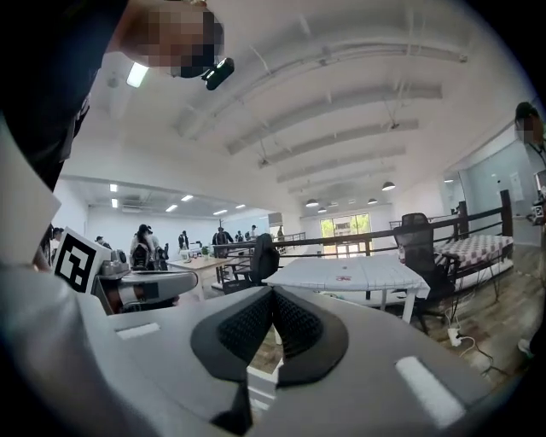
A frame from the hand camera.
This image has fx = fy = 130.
sensor-to-pixel x=256, y=183 distance: 4.4 metres
sensor-to-pixel x=214, y=265 distance: 2.1 metres
sensor-to-pixel x=344, y=263 distance: 1.2 metres
sensor-to-pixel x=203, y=158 distance: 2.7 metres
